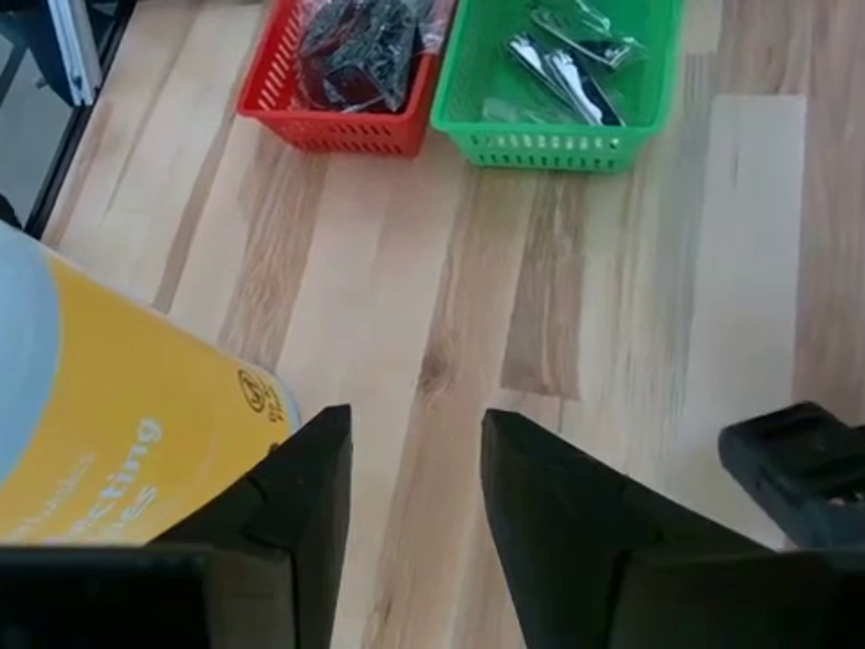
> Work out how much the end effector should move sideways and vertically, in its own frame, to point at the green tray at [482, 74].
6.3 centimetres to the right, then 7.4 centimetres up.
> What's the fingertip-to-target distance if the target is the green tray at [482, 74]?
30.7 centimetres.
